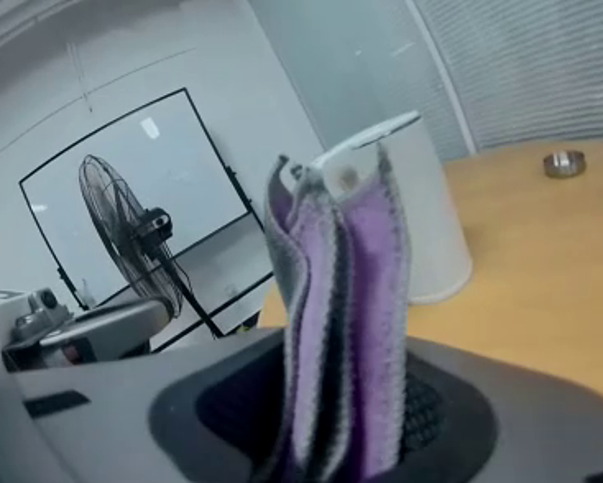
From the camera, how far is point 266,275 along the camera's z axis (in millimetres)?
1774

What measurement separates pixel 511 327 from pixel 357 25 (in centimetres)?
123.4

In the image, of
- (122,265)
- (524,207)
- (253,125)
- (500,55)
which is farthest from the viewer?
(253,125)

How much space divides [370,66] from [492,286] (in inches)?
42.77

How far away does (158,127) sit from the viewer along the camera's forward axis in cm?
127.5

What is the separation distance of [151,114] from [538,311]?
5.775ft

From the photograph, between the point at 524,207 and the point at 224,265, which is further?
the point at 224,265

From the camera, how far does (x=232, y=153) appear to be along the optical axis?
160.2 centimetres

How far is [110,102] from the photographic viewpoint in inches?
52.82

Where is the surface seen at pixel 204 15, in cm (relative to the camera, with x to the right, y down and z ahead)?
(-79.8, -166.2, 137.6)

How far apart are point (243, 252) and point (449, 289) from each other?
4.957 ft

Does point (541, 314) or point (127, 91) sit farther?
point (127, 91)

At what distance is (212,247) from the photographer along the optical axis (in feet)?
5.40

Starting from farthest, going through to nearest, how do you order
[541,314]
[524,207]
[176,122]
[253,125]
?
[253,125] → [176,122] → [524,207] → [541,314]

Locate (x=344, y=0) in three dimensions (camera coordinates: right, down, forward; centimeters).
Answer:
(16.6, -107.9, 79.5)

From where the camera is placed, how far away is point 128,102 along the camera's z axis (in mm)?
1379

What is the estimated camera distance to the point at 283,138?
1.66 m

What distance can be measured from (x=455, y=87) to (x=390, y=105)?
34.7 centimetres

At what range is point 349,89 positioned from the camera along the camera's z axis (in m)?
1.14

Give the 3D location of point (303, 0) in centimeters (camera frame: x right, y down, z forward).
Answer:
(-2.8, -127.8, 96.4)

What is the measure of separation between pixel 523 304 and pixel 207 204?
1509 millimetres

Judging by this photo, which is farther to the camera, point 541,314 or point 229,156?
point 229,156

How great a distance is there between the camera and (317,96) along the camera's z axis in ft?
4.55
